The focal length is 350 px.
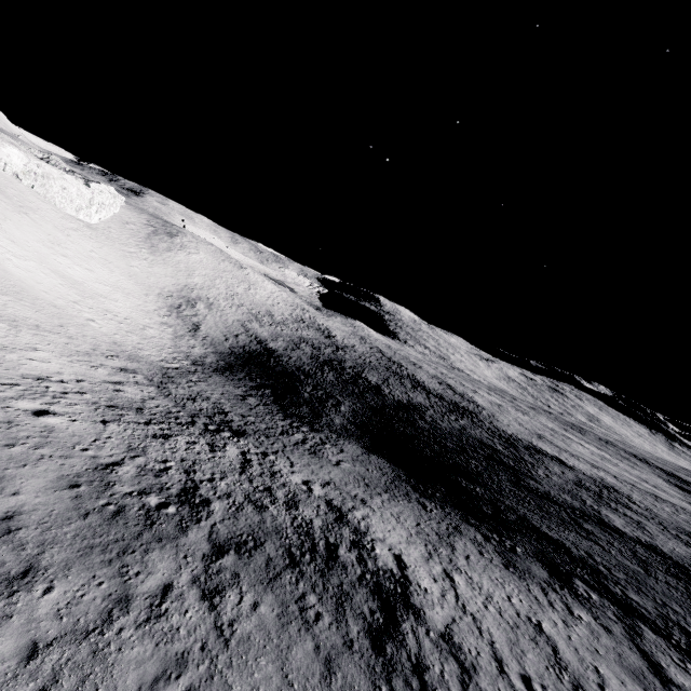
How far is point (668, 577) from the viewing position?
2781cm

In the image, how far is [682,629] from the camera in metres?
20.4

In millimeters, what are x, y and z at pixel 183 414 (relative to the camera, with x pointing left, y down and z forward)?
(13566, 5724, 28844)

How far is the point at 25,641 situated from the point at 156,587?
3.11 metres

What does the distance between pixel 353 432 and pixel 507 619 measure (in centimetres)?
2949

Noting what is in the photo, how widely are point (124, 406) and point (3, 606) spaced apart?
1840 centimetres

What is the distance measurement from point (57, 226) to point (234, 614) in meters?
69.4

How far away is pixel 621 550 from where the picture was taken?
30266 mm

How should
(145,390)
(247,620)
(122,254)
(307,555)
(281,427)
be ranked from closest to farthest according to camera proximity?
(247,620) < (307,555) < (145,390) < (281,427) < (122,254)

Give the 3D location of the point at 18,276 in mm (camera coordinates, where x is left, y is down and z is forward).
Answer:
(35656, -7485, 37719)

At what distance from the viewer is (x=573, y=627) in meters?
16.9

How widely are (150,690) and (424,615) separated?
33.7 feet

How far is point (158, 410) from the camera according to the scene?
2681cm

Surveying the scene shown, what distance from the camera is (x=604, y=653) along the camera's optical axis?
51.4 feet

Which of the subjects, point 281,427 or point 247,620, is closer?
point 247,620

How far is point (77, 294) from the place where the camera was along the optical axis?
150 feet

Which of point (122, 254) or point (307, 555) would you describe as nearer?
point (307, 555)

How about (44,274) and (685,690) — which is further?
(44,274)

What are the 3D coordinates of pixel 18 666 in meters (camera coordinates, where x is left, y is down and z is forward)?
(6.50, 6.39, 6.87)

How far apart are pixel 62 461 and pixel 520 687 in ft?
62.8

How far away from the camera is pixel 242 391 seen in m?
46.6

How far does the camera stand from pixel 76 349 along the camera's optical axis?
1273 inches

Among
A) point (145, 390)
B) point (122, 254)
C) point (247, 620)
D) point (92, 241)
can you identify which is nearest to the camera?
point (247, 620)
